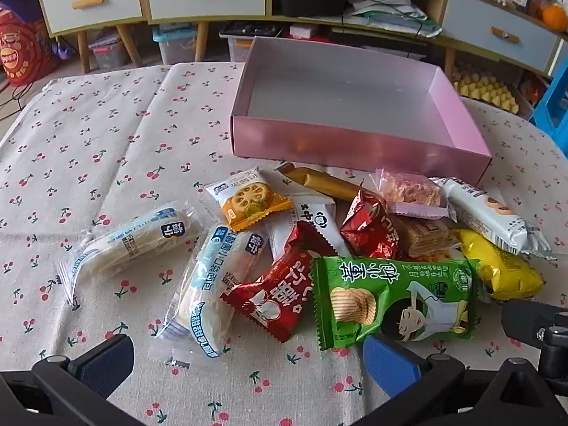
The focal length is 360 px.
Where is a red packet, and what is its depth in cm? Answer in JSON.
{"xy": [273, 300], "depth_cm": 21.1}
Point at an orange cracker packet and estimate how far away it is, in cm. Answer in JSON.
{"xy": [244, 196], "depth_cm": 26.3}
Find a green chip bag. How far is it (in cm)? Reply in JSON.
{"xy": [401, 300], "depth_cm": 18.9}
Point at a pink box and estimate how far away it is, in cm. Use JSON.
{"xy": [318, 103], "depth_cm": 37.4}
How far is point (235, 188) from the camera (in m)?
0.273
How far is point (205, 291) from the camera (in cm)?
21.5
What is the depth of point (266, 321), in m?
0.219
